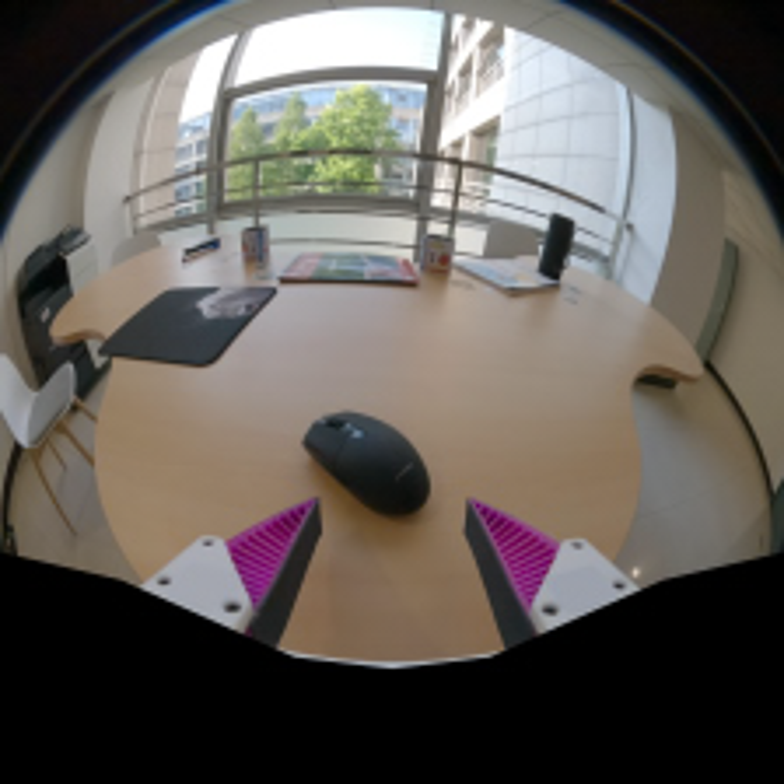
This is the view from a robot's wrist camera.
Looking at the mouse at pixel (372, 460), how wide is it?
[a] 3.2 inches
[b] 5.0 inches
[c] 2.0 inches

c

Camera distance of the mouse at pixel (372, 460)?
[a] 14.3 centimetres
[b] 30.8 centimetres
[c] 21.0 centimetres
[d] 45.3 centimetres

c

